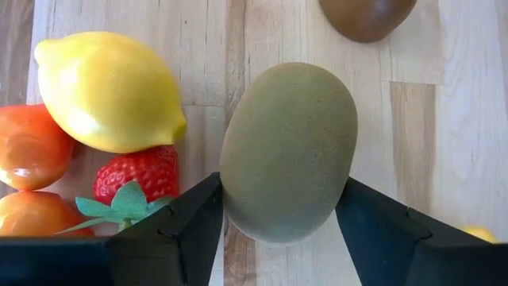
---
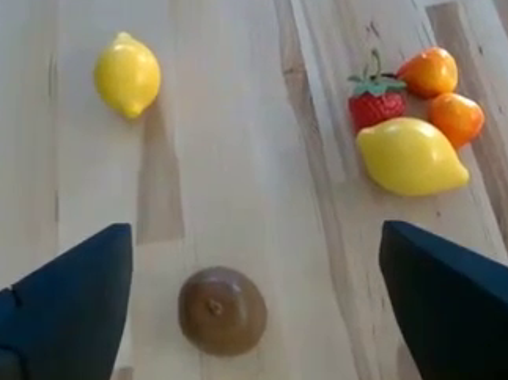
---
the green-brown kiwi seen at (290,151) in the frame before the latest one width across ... 4.6 cm
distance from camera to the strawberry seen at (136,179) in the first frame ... 9.0 cm
